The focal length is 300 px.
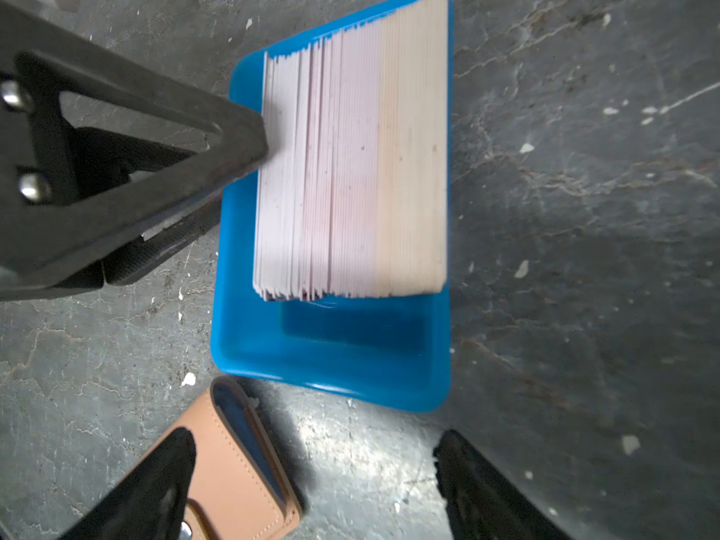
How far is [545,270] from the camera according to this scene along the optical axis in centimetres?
12.7

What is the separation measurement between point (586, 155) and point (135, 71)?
154 mm

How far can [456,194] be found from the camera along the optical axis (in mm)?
140

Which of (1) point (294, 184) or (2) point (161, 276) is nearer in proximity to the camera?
(1) point (294, 184)

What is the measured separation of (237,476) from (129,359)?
130 millimetres

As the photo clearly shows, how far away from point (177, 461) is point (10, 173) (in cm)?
7.8

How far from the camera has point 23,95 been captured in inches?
2.40

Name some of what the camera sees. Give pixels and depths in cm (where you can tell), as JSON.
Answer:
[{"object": "holder", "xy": [230, 466], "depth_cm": 14.0}, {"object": "small blue tray", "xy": [334, 354]}]

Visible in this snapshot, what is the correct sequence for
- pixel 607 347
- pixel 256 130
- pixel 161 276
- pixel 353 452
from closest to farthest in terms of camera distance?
1. pixel 256 130
2. pixel 607 347
3. pixel 353 452
4. pixel 161 276

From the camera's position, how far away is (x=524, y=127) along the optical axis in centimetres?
13.4

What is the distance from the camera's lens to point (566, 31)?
132 mm

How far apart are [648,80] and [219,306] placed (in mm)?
180

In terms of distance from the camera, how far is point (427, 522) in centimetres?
13.1

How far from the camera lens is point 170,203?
79mm

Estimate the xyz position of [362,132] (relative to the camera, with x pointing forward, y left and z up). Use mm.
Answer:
(102, 0, 43)

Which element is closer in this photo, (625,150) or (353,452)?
(625,150)

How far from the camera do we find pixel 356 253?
0.099m

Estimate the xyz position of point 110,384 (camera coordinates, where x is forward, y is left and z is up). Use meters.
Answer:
(0.206, 0.191, -0.082)
